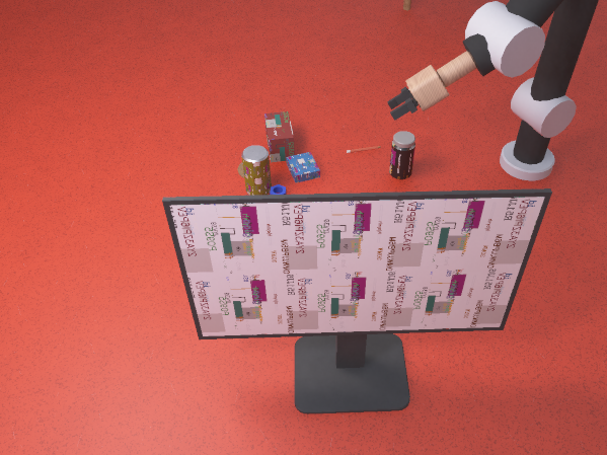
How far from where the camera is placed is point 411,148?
152.2cm

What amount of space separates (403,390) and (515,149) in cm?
76.7

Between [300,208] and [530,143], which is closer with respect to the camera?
[300,208]

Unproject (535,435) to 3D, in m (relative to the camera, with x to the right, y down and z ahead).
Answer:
(0.425, 0.380, 1.093)

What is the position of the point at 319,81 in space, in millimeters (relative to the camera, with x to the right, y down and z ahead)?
(52, -462, 1933)

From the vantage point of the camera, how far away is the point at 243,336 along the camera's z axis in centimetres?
109.7

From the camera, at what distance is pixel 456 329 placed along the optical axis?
1090 millimetres

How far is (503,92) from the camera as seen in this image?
186.9 centimetres

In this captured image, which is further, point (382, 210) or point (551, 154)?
point (551, 154)

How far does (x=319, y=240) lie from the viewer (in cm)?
91.8

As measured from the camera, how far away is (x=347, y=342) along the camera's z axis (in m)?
1.130

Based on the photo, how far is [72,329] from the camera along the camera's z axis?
129.3 cm

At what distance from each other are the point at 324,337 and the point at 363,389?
139 millimetres

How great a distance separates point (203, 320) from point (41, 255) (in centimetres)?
58.4

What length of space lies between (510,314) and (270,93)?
3.322ft

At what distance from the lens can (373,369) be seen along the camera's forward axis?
119.0 centimetres
